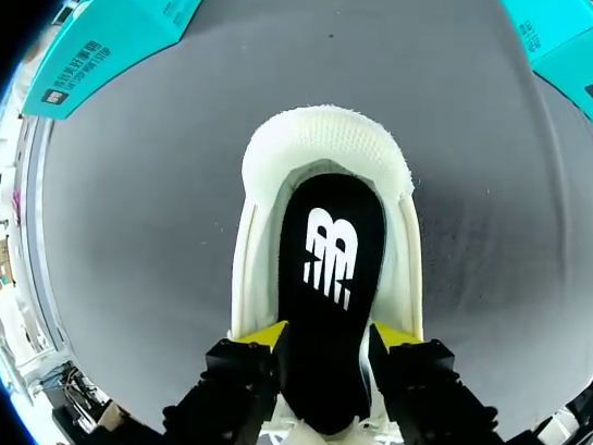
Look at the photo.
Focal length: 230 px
camera distance difference the spot at column 177, row 234 vs the spot at column 279, row 360 (cm)	10.9
the black insole at column 330, row 255-the spot at column 219, row 187 closer to camera	black insole at column 330, row 255
the spot at column 349, row 249 observed depth (cm)	12.0
real distance the spot at column 247, row 307 to the black insole at column 330, row 255 (cm)	5.4
